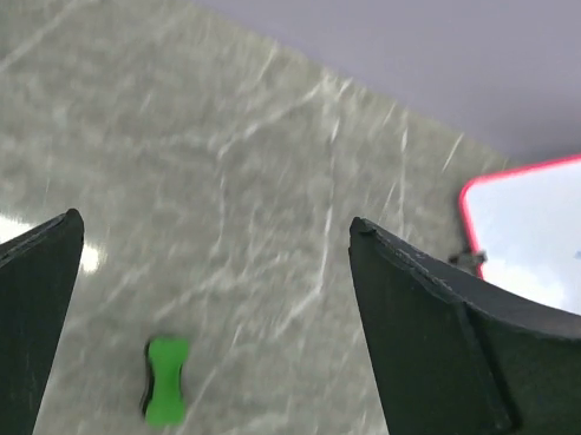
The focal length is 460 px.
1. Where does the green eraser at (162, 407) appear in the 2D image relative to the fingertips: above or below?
below
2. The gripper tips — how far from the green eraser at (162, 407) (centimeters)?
roughly 32.5 cm
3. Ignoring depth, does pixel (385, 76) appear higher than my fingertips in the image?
yes
